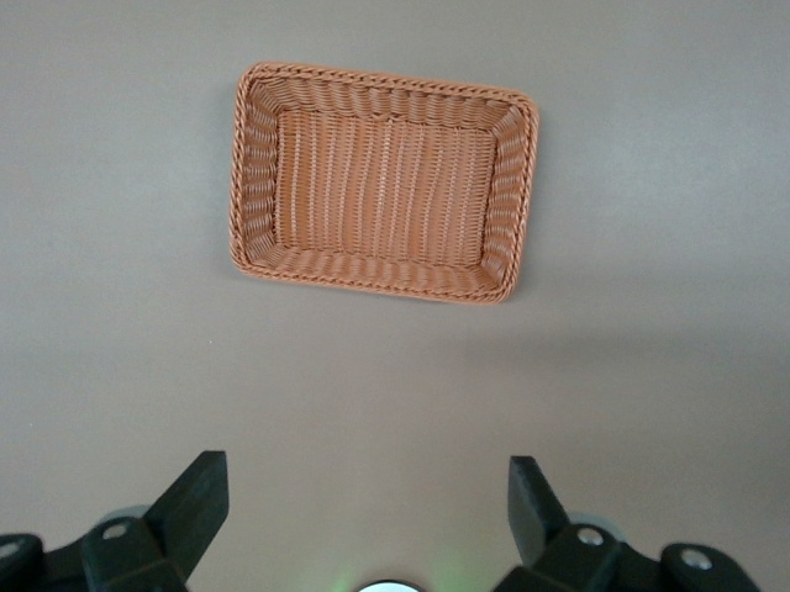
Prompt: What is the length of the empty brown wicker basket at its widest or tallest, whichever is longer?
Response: about 344 millimeters

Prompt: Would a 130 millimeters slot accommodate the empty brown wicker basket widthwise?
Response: no

